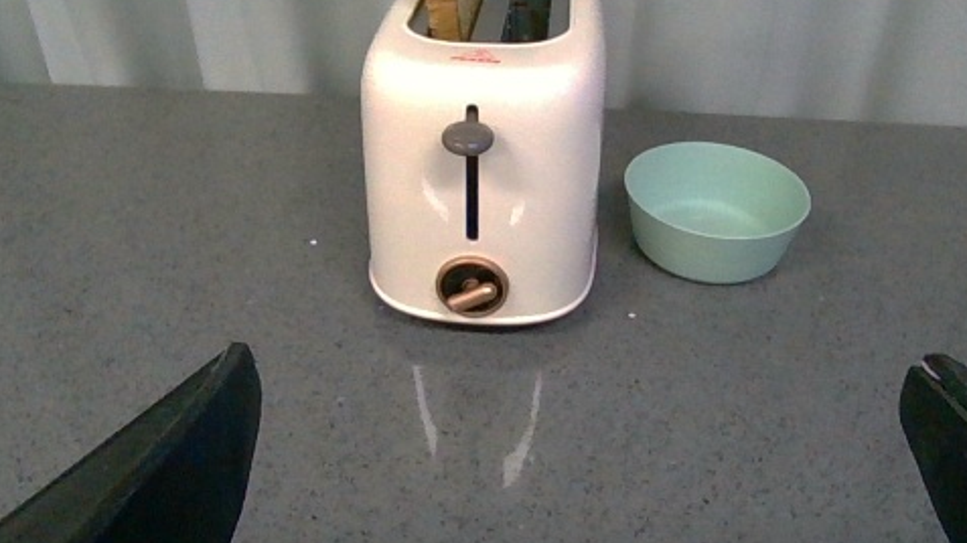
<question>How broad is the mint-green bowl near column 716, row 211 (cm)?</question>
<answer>about 11.5 cm</answer>
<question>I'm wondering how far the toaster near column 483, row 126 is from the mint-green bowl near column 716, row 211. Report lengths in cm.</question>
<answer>about 26.5 cm</answer>
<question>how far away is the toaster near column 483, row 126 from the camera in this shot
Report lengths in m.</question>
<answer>about 0.379 m</answer>
